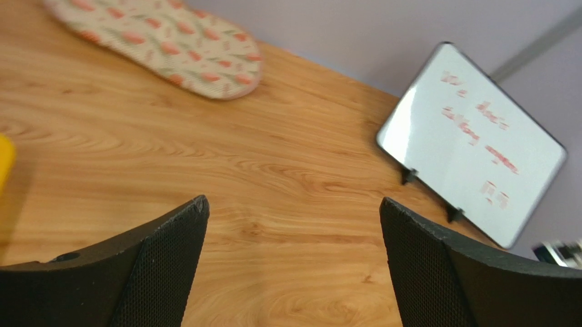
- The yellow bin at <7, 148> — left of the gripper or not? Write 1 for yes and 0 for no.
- 1
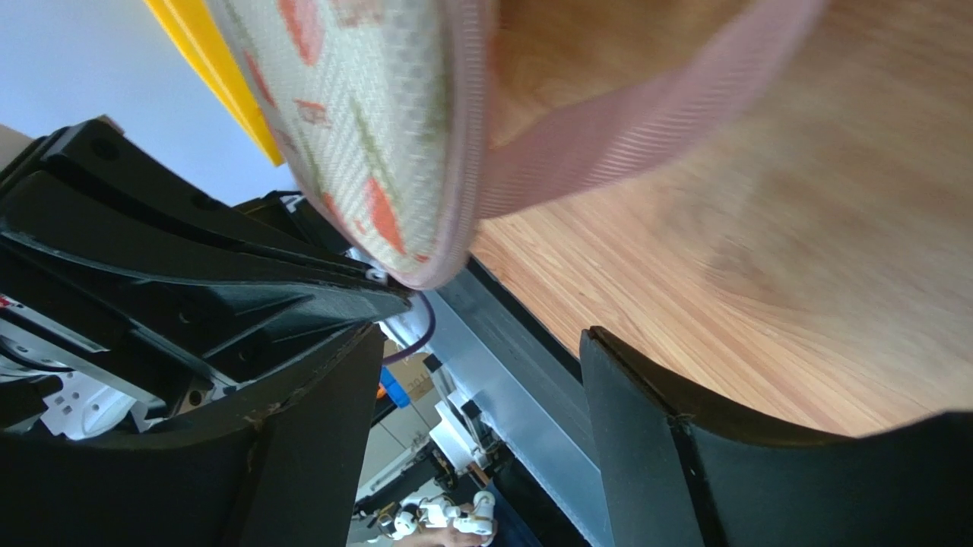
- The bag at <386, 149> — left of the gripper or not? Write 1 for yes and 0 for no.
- 1
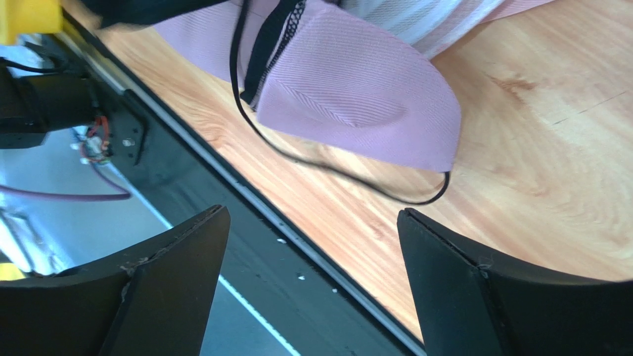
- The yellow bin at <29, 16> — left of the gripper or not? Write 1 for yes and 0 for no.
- 1
